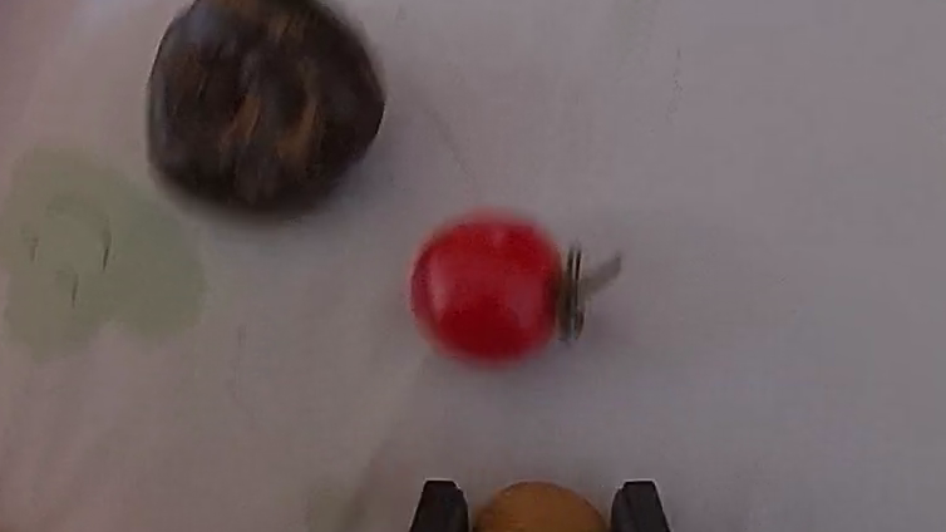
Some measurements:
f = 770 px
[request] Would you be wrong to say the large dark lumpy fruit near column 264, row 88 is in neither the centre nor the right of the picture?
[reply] no
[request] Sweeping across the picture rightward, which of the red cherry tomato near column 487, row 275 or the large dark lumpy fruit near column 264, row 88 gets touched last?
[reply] the red cherry tomato
